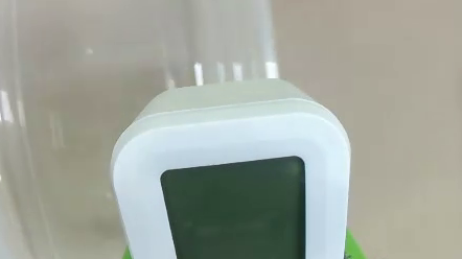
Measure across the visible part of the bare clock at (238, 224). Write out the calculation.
Actual size ≈ 6.6 cm
Opposite edges: (125, 229), (345, 221)
Size in the image = sqrt((345 - 125)^2 + (229 - 221)^2) = 220 px
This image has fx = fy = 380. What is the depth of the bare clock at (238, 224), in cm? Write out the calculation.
Depth = focal length * actual size / size in the image = 380 * 6.6 / 220 = 11.4 cm
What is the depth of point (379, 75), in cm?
32.8
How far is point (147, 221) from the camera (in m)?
0.105
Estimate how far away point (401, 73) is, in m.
0.333
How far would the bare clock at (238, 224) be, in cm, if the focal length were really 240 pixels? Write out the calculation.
Depth = focal length * actual size / size in the image = 240 * 6.6 / 220 = 7.2 cm
